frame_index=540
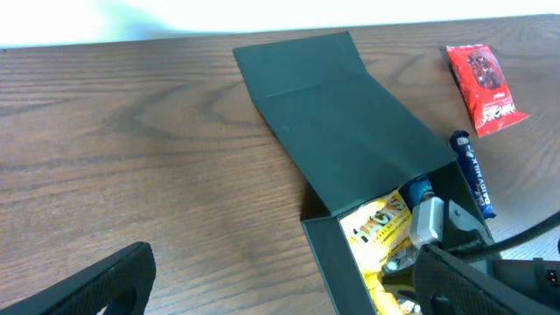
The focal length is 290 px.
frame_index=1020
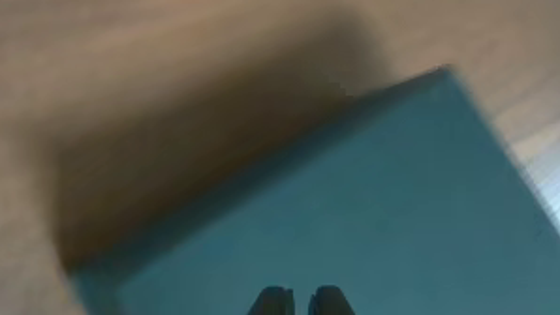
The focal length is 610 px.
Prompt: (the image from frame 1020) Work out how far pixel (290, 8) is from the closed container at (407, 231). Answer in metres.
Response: 0.164 metres

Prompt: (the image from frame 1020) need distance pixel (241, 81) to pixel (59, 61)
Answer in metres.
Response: 0.099 metres

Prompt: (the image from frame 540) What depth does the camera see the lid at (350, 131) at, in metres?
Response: 0.354 metres

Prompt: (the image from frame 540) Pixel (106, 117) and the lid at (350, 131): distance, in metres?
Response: 0.280 metres

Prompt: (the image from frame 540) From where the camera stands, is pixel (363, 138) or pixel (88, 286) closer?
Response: Pixel (88, 286)

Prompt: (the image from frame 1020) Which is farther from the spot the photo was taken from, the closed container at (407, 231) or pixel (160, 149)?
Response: Pixel (160, 149)

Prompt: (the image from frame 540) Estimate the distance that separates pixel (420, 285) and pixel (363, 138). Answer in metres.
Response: 0.273 metres

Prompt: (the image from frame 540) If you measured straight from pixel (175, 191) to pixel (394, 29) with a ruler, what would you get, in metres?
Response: 0.450 metres

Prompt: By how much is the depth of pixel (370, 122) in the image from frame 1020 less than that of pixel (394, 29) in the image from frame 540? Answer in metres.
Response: 0.217 metres

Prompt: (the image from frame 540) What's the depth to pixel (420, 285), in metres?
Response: 0.091 metres

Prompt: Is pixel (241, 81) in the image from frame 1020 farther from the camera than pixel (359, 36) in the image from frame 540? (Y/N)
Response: N

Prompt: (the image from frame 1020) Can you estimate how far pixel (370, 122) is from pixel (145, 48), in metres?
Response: 0.126 metres

